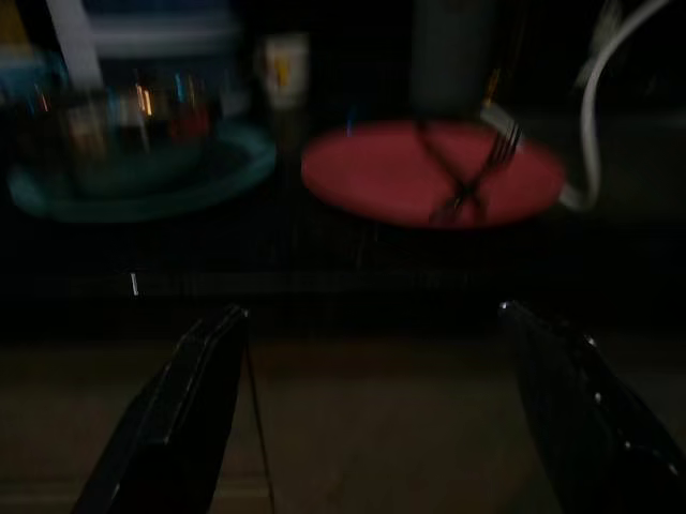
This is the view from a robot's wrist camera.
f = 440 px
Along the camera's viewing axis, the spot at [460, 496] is 41.6 centimeters out.
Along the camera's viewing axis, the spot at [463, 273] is 26.8 centimeters out.
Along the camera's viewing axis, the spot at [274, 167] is 43.3 centimeters out.
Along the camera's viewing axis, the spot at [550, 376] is 8.4 centimeters out.
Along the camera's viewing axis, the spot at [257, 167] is 37.6 centimeters out.
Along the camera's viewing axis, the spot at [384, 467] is 38.6 centimeters out.
